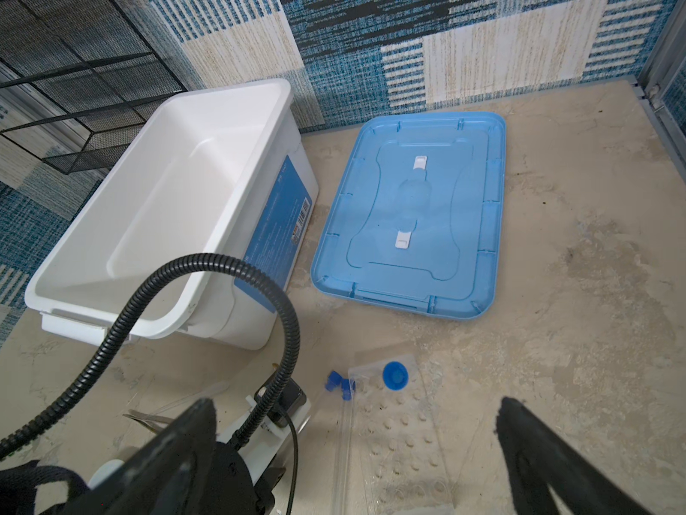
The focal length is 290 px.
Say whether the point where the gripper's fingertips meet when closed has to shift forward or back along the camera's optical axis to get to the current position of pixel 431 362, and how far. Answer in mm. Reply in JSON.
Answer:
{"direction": "forward", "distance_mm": 238}

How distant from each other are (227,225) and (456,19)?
450mm

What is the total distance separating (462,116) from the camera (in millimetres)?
476

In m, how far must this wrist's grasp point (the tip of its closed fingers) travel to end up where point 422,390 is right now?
0.258

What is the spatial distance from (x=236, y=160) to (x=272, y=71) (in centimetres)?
17.9

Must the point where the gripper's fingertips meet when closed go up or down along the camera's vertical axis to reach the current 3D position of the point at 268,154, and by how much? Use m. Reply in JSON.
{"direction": "up", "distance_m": 0.165}

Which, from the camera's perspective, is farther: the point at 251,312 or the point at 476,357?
the point at 251,312

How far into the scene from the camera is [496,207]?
38.6 cm

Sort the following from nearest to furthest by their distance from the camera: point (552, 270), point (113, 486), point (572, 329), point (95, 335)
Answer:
1. point (113, 486)
2. point (95, 335)
3. point (572, 329)
4. point (552, 270)

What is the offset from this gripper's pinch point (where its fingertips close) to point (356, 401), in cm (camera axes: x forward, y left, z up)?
(24.4, -1.3, -10.7)

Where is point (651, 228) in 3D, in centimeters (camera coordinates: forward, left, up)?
(32.2, -36.4, 3.2)

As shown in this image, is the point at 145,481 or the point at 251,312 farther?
the point at 251,312

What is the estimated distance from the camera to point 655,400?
0.257 metres

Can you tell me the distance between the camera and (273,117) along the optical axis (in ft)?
1.134

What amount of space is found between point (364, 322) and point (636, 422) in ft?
0.912

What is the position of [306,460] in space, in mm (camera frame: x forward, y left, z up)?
(328, 39, -211)

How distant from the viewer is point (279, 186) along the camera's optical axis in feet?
1.276

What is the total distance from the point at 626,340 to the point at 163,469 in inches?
15.61

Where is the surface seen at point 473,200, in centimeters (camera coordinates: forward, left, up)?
(40.3, -18.6, 7.6)

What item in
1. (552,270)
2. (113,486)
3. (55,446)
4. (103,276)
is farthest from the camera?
(55,446)

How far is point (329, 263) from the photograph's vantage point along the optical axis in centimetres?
43.4

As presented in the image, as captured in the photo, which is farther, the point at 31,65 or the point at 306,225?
the point at 31,65

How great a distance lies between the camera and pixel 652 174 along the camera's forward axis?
34.9 centimetres

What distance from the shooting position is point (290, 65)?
53.1 cm

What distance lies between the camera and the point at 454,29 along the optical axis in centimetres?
44.4

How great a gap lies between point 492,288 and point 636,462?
18.2 cm

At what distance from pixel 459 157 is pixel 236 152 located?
0.370 meters
